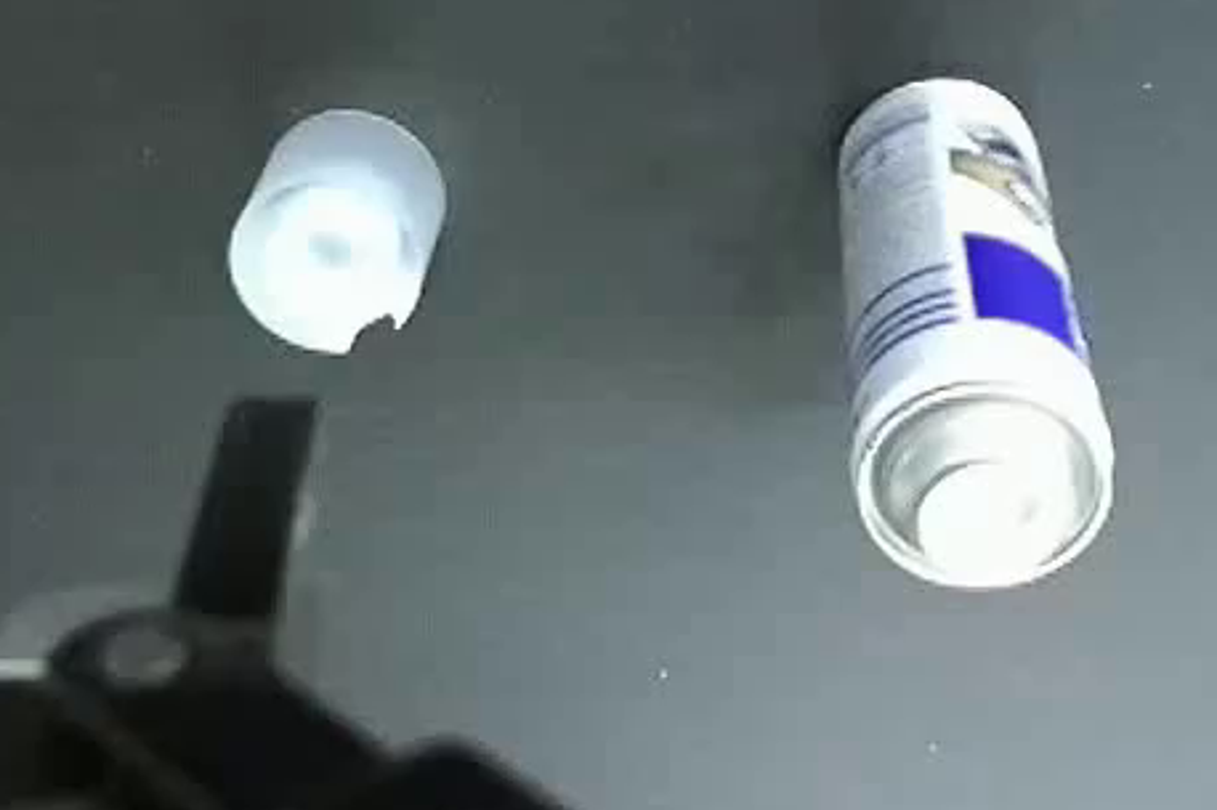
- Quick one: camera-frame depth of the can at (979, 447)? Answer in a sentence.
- The range from the camera to the can at (979, 447) is 17.6in.
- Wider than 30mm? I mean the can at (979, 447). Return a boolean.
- true
